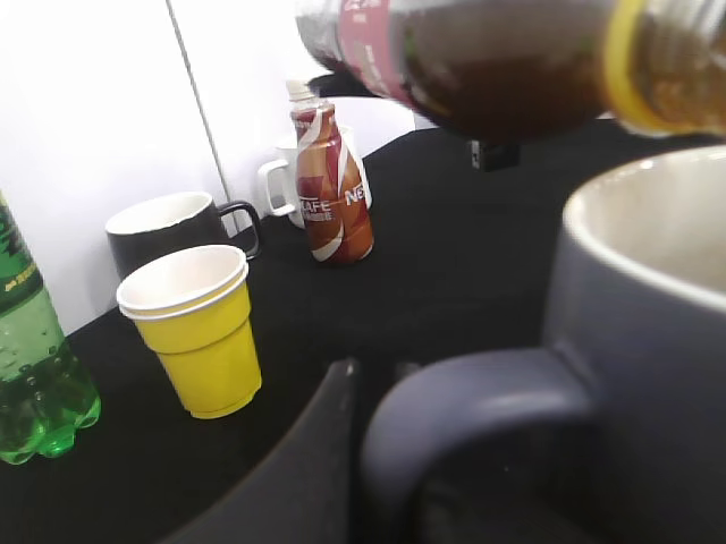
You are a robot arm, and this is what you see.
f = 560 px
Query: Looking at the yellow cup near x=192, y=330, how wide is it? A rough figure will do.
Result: 6 centimetres
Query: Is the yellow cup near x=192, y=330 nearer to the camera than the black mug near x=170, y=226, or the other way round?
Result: the yellow cup
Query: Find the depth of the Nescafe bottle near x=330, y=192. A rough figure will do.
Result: 46 centimetres
